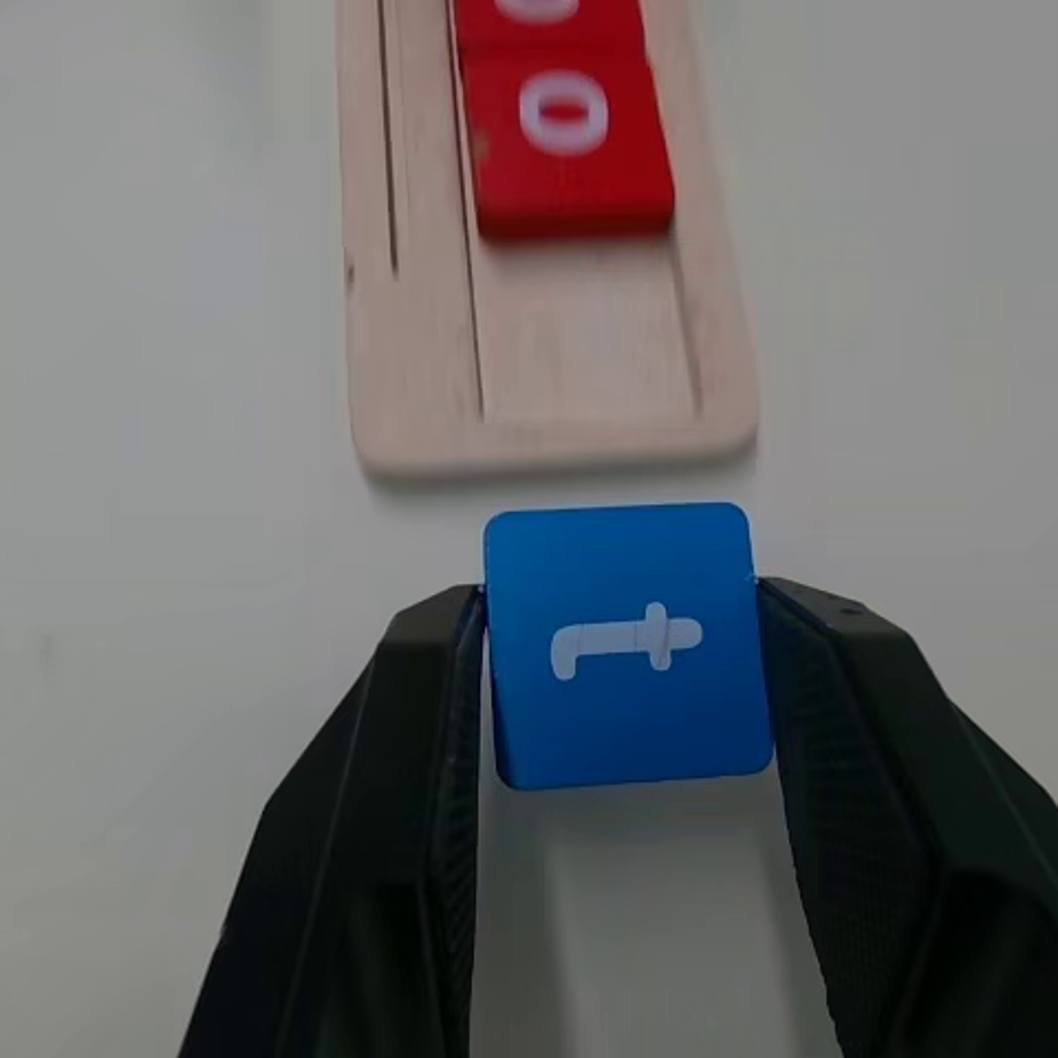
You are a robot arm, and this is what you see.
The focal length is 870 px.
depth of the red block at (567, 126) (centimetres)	14
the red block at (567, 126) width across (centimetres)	3
